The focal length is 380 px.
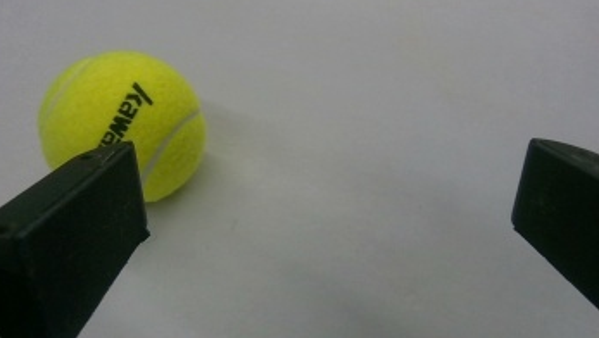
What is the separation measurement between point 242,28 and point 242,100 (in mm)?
83

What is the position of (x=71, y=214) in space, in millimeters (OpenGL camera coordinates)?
(-40, -8, -65)

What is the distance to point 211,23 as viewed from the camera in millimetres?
283

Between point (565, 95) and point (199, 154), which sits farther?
point (565, 95)

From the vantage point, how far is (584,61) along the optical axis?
0.244 meters

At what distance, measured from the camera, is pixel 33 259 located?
0.185 feet

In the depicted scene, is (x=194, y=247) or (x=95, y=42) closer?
(x=194, y=247)

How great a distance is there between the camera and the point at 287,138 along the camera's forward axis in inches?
8.10

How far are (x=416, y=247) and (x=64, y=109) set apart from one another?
0.151m

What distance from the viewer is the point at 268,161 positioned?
196mm

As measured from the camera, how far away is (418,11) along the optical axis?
287mm

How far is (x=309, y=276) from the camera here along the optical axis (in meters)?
0.156

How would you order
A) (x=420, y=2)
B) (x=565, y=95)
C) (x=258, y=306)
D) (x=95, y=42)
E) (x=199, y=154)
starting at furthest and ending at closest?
(x=420, y=2) → (x=95, y=42) → (x=565, y=95) → (x=199, y=154) → (x=258, y=306)

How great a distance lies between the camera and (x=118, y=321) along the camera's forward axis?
147 millimetres

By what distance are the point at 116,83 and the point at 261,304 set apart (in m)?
0.102

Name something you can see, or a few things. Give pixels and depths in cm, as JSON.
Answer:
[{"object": "ball", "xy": [121, 123], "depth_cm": 13.7}]

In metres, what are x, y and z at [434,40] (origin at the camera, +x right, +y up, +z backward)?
(0.095, 0.091, -0.262)

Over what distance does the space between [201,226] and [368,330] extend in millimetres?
85
